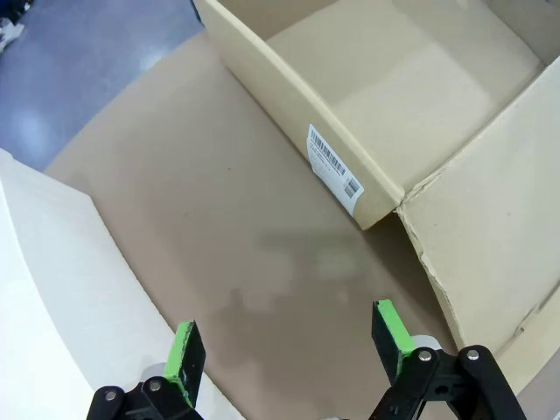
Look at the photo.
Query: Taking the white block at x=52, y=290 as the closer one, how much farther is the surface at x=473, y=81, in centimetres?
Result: 11.9 cm.
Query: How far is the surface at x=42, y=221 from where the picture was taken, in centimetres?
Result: 18.0 cm.
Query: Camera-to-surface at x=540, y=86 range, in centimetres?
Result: 25.6 cm.
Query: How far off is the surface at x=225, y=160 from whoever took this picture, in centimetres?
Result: 28.4 cm.
